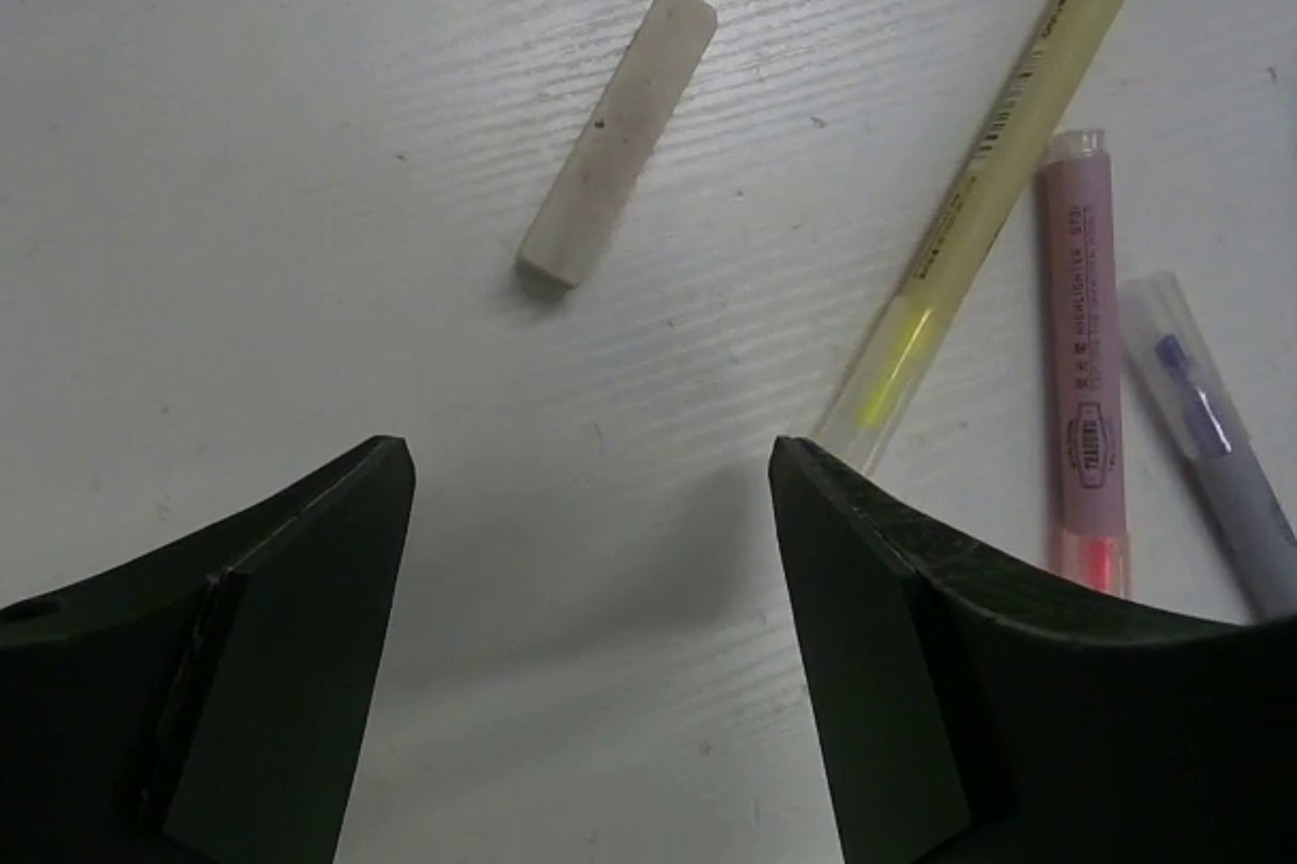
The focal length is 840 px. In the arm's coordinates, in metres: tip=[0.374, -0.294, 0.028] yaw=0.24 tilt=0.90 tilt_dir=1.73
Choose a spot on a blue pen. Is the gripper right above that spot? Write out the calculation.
Blue pen: at (1165, 346)
Going straight down, the gripper lands at: (583, 448)
Gap right in the picture ≈ 0.119 m
Gap up in the picture ≈ 0.018 m
Picture right, in the arm's axes = (cos(yaw), sin(yaw)) = (cos(0.24), sin(0.24)) = (0.971, 0.238)
Picture up, in the arm's axes = (-sin(yaw), cos(yaw)) = (-0.238, 0.971)
Move = gap right · picture right + gap up · picture up = 0.119 · (0.971, 0.238) + 0.018 · (-0.238, 0.971) = (0.111, 0.046) m
New position = tip + move = (0.374, -0.294) + (0.111, 0.046) = (0.485, -0.248) m
Distance to move = √(0.111² + 0.046²) = 0.120 m
Lined up (within 0.02 m)? 0.120 ≥ 0.02, so no
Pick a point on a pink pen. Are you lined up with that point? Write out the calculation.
Pink pen: at (1076, 169)
Going straight down, the gripper lands at: (583, 448)
Gap right in the picture ≈ 0.097 m
Gap up in the picture ≈ 0.054 m
Picture right, in the arm's axes = (cos(yaw), sin(yaw)) = (cos(0.24), sin(0.24)) = (0.971, 0.238)
Picture up, in the arm's axes = (-sin(yaw), cos(yaw)) = (-0.238, 0.971)
Move = gap right · picture right + gap up · picture up = 0.097 · (0.971, 0.238) + 0.054 · (-0.238, 0.971) = (0.081, 0.076) m
New position = tip + move = (0.374, -0.294) + (0.081, 0.076) = (0.455, -0.218) m
Distance to move = √(0.081² + 0.076²) = 0.111 m
Lined up (within 0.02 m)? 0.111 ≥ 0.02, so no
